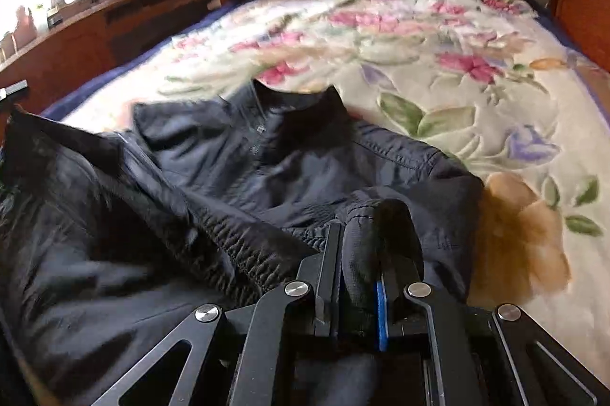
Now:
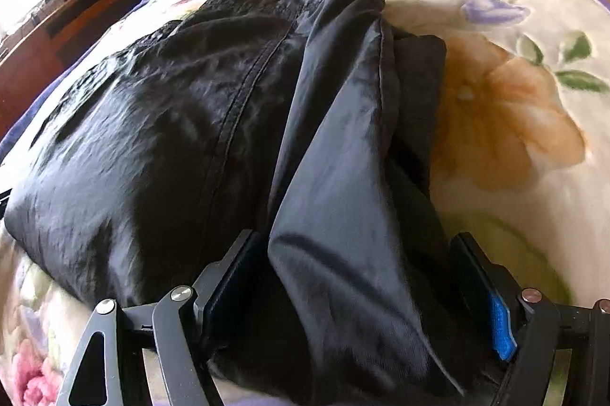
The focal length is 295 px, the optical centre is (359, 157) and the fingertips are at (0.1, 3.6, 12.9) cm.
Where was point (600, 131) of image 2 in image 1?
[583, 268]
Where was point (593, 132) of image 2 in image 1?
[577, 268]
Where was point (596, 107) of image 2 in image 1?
[586, 248]
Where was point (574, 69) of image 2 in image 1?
[579, 214]
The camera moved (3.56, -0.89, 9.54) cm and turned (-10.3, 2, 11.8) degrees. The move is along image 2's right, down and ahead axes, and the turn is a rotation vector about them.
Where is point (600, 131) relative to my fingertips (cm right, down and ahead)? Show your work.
In image 1: (583, 268)
Lens distortion: too large to triangulate
Estimated depth ≈ 14.2 cm
Right of the camera ≈ 15.6 cm
Down from the camera ≈ -1.7 cm
Offset = (right, down, depth) − fingertips = (15.6, -1.7, 14.2) − (0.1, 3.6, 12.9) = (15.5, -5.3, 1.3) cm
Between the fingers? no
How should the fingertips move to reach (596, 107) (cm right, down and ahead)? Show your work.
In image 1: (586, 248)
Lens distortion: too large to triangulate
Estimated depth ≈ 15.3 cm
Right of the camera ≈ 16.6 cm
Down from the camera ≈ -3.5 cm
Offset = (right, down, depth) − fingertips = (16.6, -3.5, 15.3) − (0.1, 3.6, 12.9) = (16.5, -7.1, 2.4) cm
Between the fingers? no
